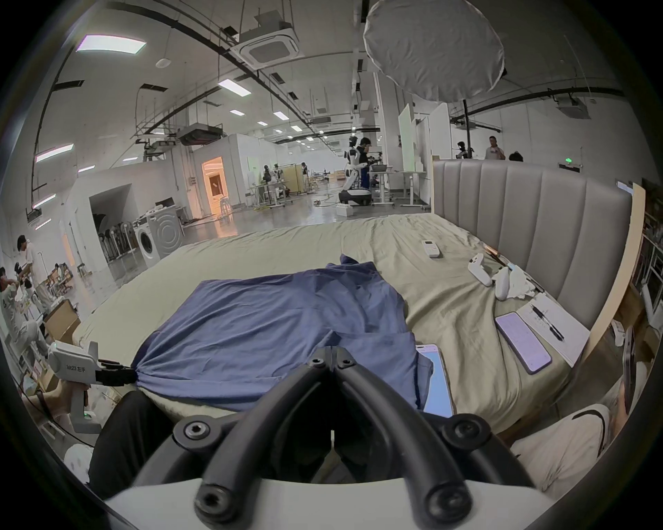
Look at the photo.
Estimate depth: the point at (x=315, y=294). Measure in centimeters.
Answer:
52 centimeters, roughly.
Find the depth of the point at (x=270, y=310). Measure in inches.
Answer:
Roughly 19 inches from the viewpoint.
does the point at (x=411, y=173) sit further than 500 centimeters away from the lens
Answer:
No.
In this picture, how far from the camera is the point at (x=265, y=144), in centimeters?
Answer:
About 665 centimeters from the camera.
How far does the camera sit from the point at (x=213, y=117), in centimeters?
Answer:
Its depth is about 519 centimeters.
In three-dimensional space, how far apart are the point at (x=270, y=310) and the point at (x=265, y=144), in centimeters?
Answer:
832 centimeters or so.
